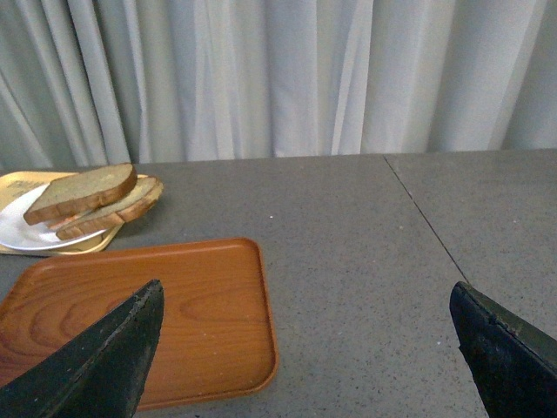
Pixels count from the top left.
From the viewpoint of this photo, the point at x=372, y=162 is 70.2 centimeters away.
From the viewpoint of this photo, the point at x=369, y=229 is 51.7 centimeters away.
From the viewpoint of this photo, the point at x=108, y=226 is 46.4 centimeters away.
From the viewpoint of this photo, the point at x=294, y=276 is 43.7 centimeters away.
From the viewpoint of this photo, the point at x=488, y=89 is 65.6 centimeters away.
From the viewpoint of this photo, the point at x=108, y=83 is 62.0 centimeters away.
